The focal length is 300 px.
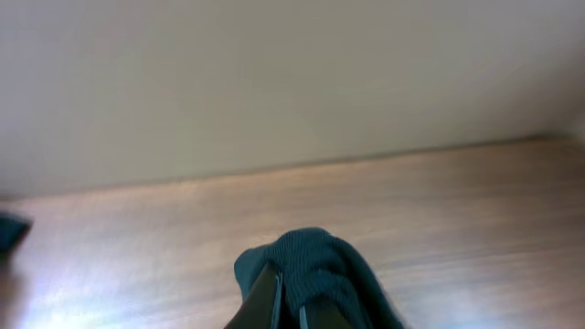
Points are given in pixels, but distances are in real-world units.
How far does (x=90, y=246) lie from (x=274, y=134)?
1.194 feet

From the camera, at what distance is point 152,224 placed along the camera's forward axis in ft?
1.717

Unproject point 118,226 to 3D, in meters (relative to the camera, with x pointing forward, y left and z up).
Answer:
(0.518, 0.307, -0.107)

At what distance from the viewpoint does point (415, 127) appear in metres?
0.584

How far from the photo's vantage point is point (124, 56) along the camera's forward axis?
1.159 feet

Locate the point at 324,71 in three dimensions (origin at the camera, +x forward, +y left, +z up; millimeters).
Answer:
(429, -45, 135)

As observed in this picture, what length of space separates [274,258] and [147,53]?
14.03 inches

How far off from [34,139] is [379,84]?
52.9cm

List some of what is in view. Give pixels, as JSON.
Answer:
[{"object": "clothes", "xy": [319, 265]}]

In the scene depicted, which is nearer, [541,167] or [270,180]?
[270,180]

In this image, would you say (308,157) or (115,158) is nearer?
(115,158)

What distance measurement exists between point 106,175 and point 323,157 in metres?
0.406

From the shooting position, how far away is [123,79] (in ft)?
1.242

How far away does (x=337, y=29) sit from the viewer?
37.8 cm

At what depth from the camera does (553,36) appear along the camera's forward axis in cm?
45.2

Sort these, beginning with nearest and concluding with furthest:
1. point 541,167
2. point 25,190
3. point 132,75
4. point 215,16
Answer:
point 215,16
point 132,75
point 25,190
point 541,167

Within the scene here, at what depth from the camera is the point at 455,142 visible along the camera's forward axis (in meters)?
0.654

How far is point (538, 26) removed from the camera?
0.432m
